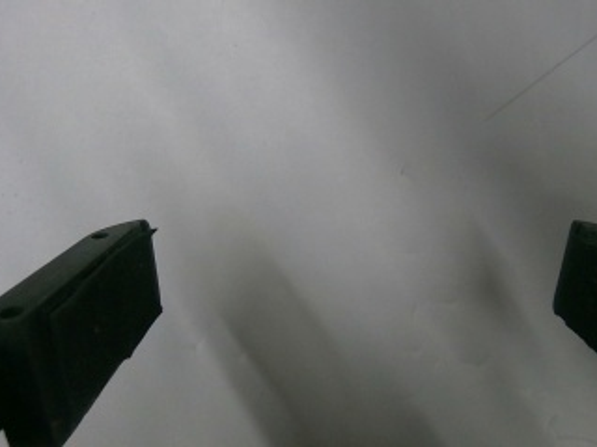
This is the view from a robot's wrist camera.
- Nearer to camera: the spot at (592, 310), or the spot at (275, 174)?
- The spot at (592, 310).
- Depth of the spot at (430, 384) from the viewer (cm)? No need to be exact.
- 11 cm.
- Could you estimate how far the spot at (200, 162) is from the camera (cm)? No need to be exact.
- 13 cm.
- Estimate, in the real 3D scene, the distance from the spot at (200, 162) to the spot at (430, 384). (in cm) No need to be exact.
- 9 cm.
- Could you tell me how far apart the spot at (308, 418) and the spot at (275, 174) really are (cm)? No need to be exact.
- 7 cm.
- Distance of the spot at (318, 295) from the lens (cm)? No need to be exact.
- 12 cm.
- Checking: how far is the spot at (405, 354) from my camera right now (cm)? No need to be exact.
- 11 cm.
